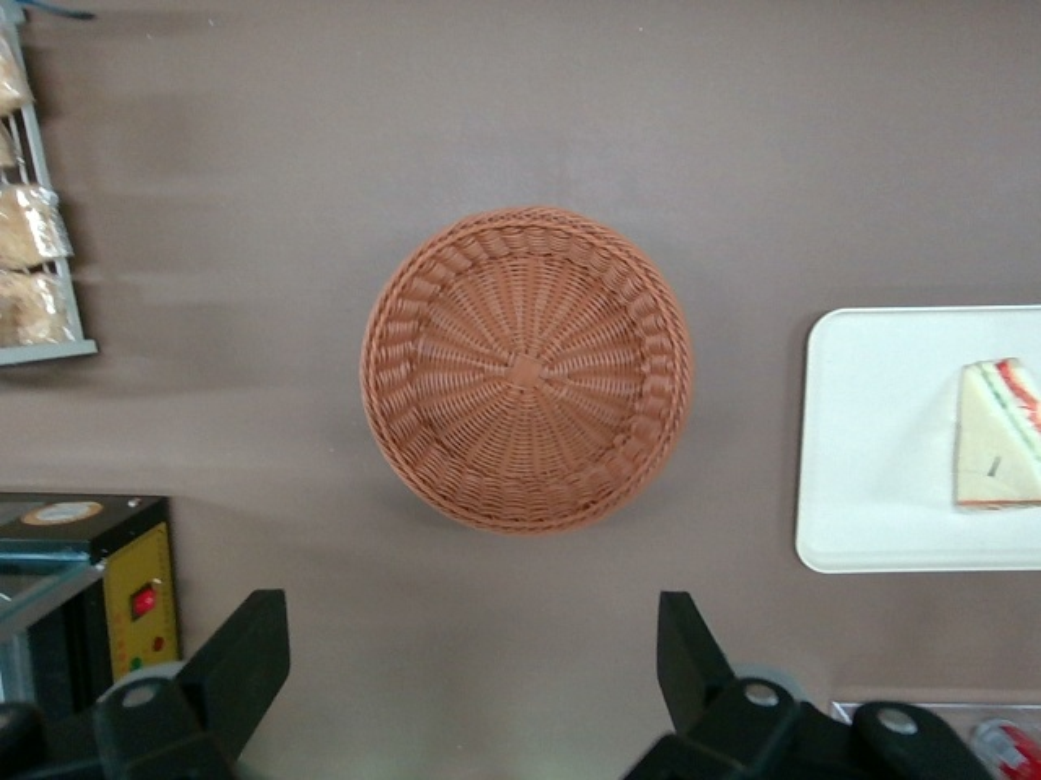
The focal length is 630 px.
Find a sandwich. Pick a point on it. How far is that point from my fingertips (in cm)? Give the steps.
Where the fingertips would meet: at (478, 600), depth ≈ 16.3 cm
Sandwich: at (997, 436), depth ≈ 61.4 cm
Forward = object depth − fingertip depth = 61.4 − 16.3 = 45.1 cm
Right of the fingertips ≈ 47.5 cm
Down from the fingertips ≈ -1.5 cm
Total distance = √(forward² + right² + down²) = √(45.1² + 47.5² + (-1.5)²) = 65.5 cm
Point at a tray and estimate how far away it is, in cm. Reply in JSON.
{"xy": [864, 439], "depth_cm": 61.7}
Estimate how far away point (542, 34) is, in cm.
56.1
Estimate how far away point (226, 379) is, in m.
0.62
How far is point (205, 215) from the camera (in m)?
0.59
